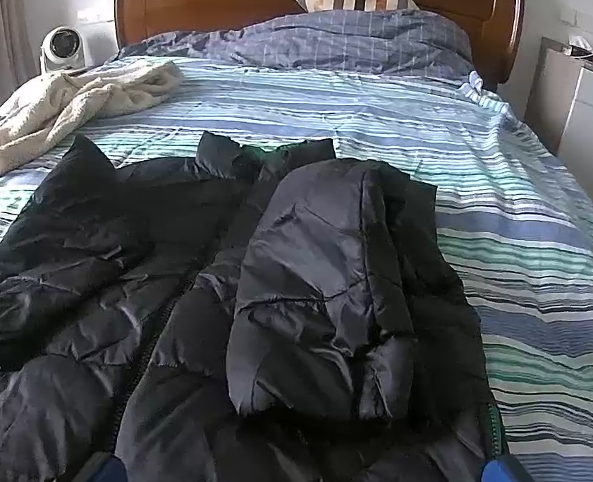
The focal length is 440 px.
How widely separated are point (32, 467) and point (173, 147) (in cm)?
63.4

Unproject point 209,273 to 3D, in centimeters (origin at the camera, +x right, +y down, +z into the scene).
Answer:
(-7.4, 2.7, 36.8)

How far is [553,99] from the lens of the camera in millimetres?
1626

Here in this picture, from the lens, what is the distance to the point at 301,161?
615mm

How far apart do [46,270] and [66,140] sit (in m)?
0.552

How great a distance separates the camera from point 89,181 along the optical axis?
42.2 cm

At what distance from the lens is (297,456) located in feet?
0.629

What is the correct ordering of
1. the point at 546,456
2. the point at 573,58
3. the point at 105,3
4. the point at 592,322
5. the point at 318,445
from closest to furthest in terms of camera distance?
the point at 318,445 → the point at 546,456 → the point at 592,322 → the point at 573,58 → the point at 105,3

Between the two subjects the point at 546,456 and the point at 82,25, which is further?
the point at 82,25

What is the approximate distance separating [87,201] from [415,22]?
1.513 m

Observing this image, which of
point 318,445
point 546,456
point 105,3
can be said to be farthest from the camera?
point 105,3

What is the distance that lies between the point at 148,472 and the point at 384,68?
4.892ft

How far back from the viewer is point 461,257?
499 millimetres

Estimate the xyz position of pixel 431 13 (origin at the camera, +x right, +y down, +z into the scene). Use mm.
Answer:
(523, -943, 1528)

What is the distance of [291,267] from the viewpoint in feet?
0.946

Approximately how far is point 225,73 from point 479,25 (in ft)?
3.741

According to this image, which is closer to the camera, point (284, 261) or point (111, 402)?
point (111, 402)

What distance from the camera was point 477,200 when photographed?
2.044 ft

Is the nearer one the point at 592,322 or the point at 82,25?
the point at 592,322

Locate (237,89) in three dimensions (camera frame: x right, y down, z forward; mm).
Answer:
(-160, -425, 1158)

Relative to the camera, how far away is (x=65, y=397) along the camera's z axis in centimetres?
21.9

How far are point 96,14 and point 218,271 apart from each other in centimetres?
225.9

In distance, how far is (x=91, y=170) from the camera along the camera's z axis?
0.429 meters
